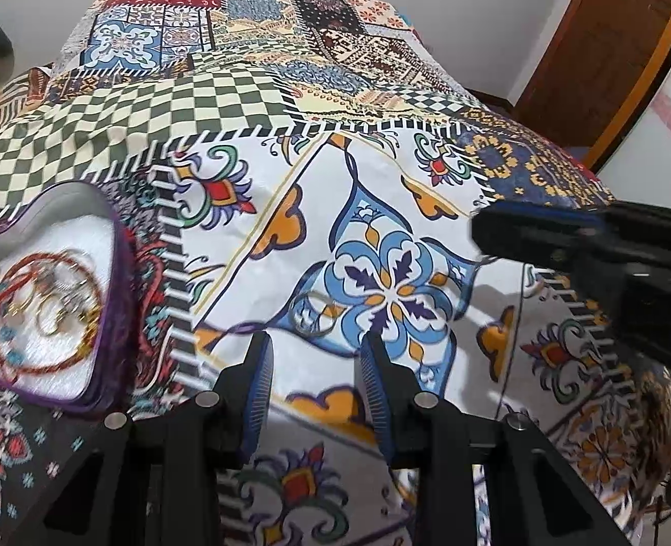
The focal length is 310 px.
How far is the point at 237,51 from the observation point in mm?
354

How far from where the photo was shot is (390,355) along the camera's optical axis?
0.140 meters

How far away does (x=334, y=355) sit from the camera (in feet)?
0.435

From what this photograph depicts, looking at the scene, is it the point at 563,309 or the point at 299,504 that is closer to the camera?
the point at 299,504

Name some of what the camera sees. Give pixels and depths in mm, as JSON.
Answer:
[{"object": "bed", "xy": [266, 102], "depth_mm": 175}]

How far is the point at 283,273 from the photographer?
0.142 m

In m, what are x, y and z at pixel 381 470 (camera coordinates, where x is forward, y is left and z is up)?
(0.110, -0.020, -0.081)

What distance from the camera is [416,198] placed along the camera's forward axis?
17.6cm

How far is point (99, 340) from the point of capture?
80 millimetres

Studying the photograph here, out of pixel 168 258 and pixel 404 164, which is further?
pixel 404 164

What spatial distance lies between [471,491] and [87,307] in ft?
0.428

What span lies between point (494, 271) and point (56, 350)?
21.6 cm

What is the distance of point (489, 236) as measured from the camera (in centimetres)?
10.8

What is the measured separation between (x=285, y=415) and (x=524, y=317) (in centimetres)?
13.3

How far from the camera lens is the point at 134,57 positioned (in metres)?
0.297

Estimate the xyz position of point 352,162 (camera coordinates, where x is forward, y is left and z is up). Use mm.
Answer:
(163, -9, 60)

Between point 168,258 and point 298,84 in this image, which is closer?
point 168,258

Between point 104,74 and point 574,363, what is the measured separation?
545 millimetres
